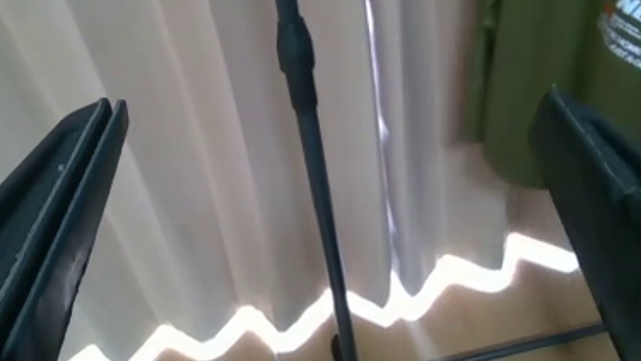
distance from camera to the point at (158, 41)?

roughly 29.0 in

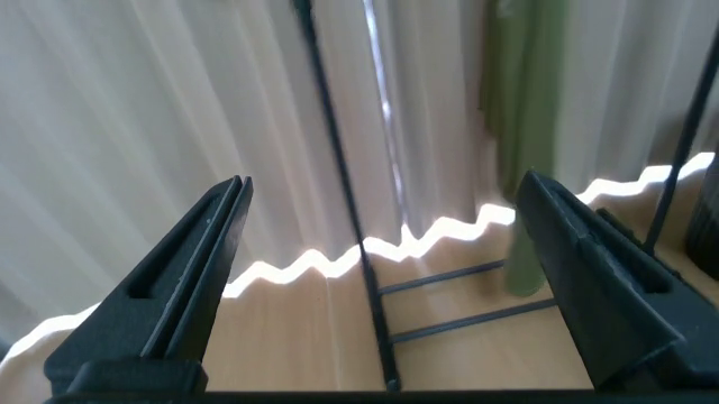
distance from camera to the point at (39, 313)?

roughly 47.6 in

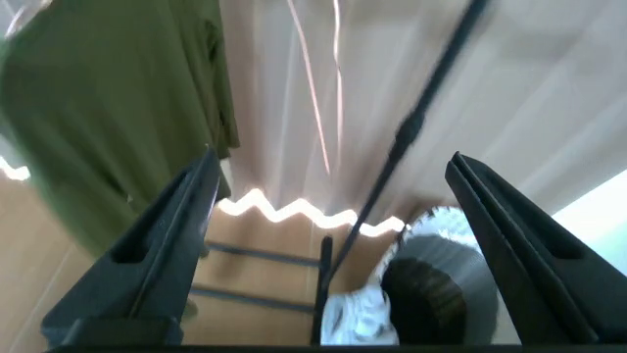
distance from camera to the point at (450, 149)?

roughly 35.1 in

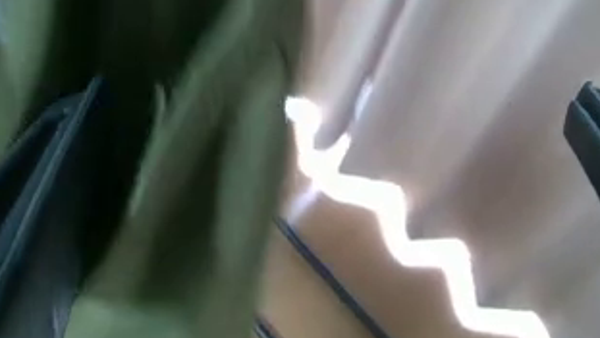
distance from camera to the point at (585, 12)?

roughly 27.4 in

